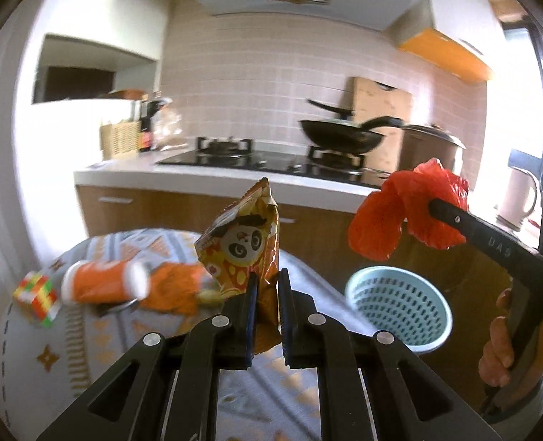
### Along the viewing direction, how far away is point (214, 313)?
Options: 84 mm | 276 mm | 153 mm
276 mm

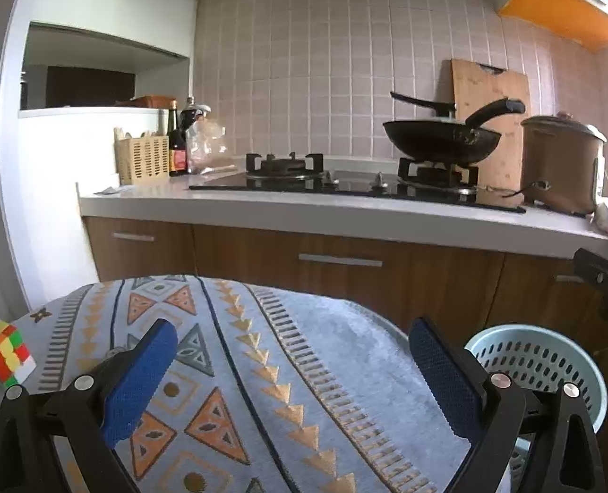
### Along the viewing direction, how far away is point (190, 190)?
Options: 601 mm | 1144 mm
601 mm

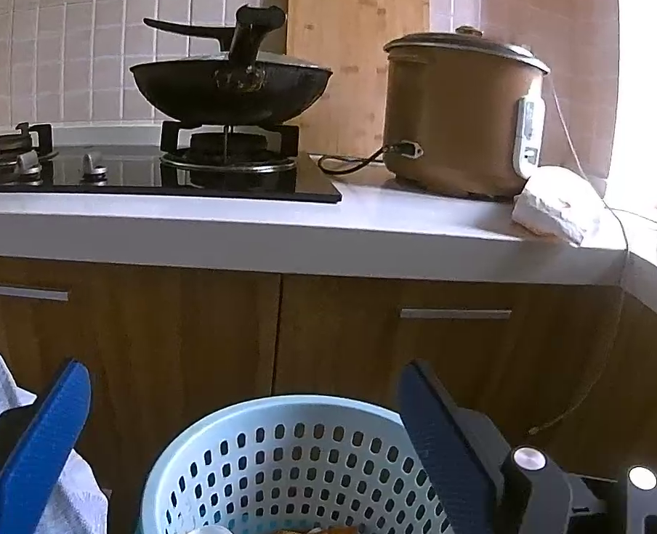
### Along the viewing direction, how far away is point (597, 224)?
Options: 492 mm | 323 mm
492 mm

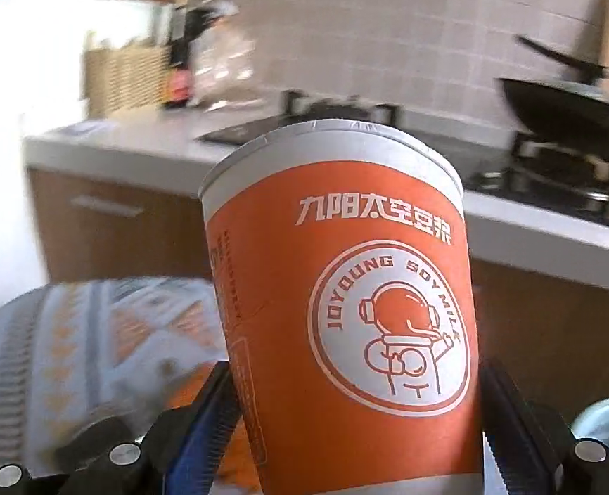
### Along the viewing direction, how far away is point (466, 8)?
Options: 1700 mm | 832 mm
832 mm

